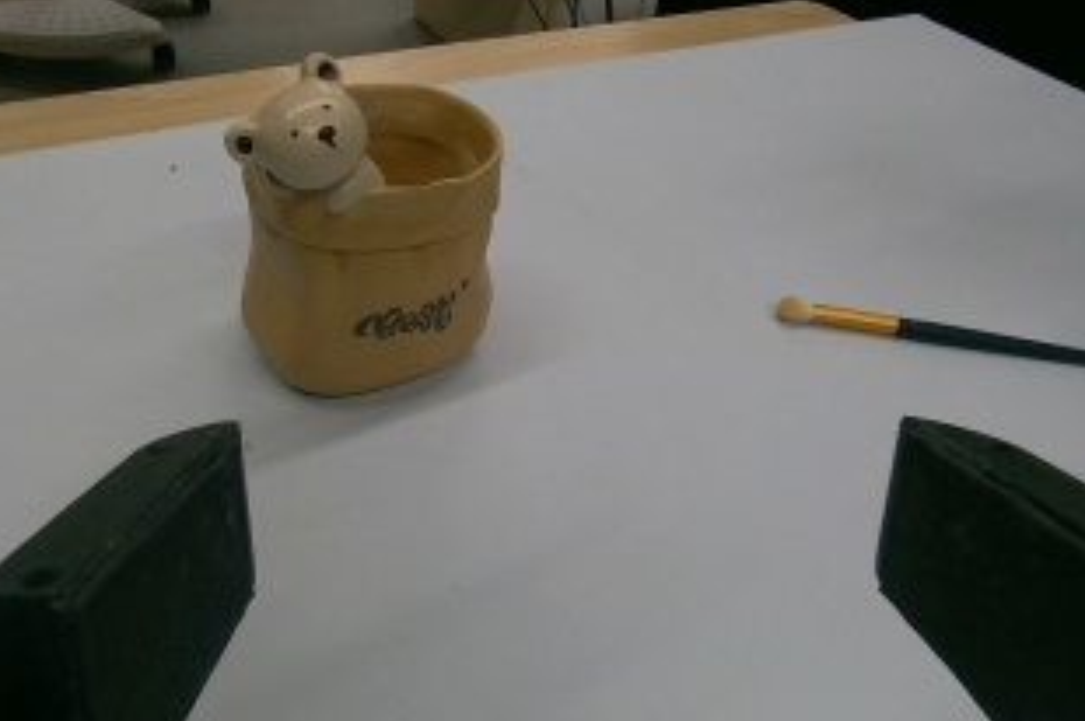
The cup is roughly 7.3 cm across.
For the cup versus the brush, closer to the camera is the cup.
